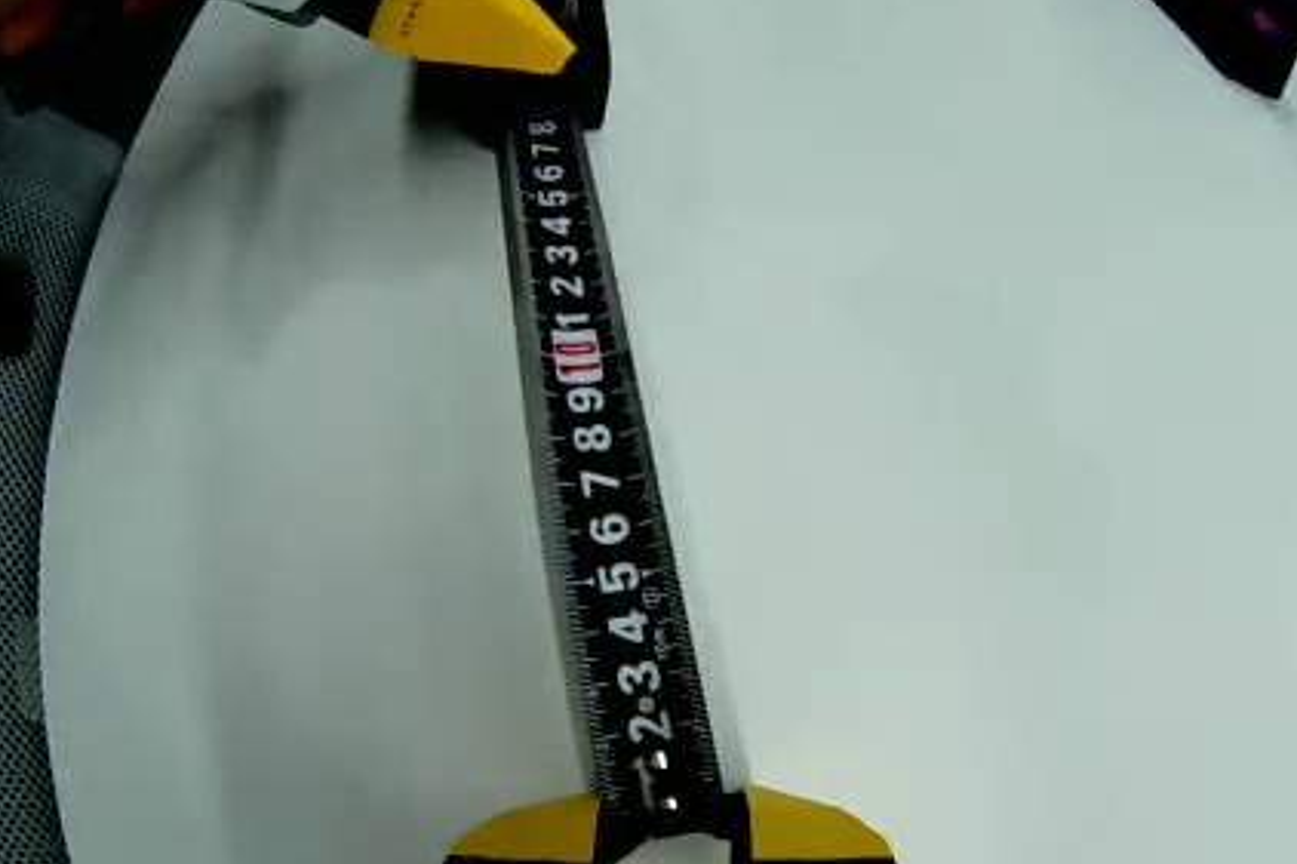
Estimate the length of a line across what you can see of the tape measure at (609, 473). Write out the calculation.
Physical size ≈ 2.3 cm
Edges: (539, 488), (654, 464)
Apparent size = √((654 - 539)² + (488 - 464)²) = 117 px
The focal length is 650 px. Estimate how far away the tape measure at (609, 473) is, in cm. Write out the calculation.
Distance = focal length · physical size / apparent size = 650 · 2.3 / 117 = 12.8 cm
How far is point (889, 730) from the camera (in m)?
0.13
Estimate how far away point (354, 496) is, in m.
0.14
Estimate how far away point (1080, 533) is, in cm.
14.2
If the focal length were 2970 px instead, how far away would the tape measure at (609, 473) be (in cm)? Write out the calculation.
Distance = focal length · physical size / apparent size = 2970 · 2.3 / 117 = 58.4 cm
